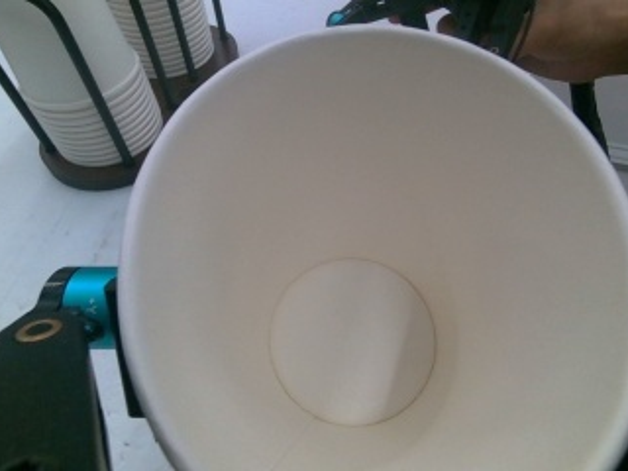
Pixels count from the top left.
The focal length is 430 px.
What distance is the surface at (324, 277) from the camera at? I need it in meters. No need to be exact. ~0.16 m
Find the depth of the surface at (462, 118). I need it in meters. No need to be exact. ~0.09 m
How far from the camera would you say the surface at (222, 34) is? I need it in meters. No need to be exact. ~0.38 m
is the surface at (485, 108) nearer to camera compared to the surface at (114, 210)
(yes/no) Yes
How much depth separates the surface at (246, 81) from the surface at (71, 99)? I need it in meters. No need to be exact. ~0.16 m
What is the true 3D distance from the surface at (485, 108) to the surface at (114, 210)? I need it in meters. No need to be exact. ~0.26 m
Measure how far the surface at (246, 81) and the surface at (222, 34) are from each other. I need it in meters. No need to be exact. ~0.34 m
